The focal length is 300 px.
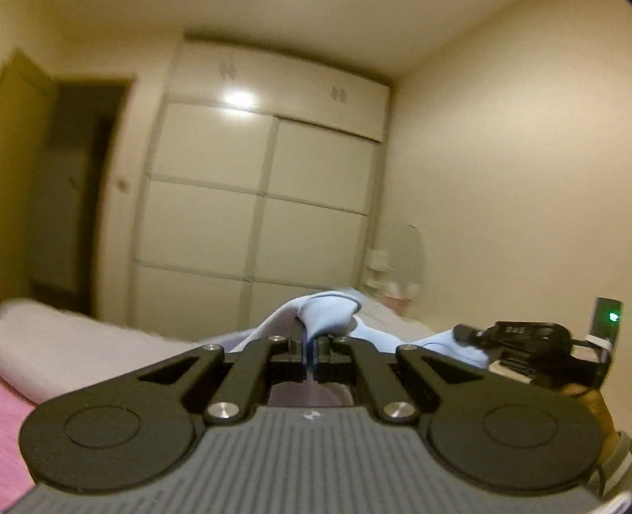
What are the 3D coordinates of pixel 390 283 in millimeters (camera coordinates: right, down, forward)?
(500, 177, 1966)

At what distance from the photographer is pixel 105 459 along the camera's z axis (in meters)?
0.038

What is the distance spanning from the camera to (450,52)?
1514mm

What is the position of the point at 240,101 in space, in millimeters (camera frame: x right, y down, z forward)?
(-548, -1142, 1945)

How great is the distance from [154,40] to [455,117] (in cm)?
227.9

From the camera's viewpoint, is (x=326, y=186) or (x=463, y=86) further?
(x=326, y=186)

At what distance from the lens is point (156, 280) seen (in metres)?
1.907

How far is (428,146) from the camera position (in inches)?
68.69

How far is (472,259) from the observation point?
1.334m

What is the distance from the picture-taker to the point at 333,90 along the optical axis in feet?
6.963

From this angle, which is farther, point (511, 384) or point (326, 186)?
point (326, 186)

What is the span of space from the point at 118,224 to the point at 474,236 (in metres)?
2.209

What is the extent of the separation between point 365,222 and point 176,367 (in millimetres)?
2316

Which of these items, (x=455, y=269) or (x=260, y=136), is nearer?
(x=455, y=269)

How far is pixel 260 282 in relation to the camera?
7.013ft

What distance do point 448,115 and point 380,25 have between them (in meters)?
0.782

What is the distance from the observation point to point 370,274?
218.6 centimetres

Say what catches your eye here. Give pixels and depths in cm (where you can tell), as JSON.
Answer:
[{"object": "cream sliding wardrobe", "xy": [257, 188], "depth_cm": 206.9}, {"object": "pale rolled blanket", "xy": [76, 345], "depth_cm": 87.2}, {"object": "dark open doorway", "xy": [76, 196], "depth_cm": 174.6}, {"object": "pink cover", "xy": [9, 421]}, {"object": "light blue garment", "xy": [329, 315]}]
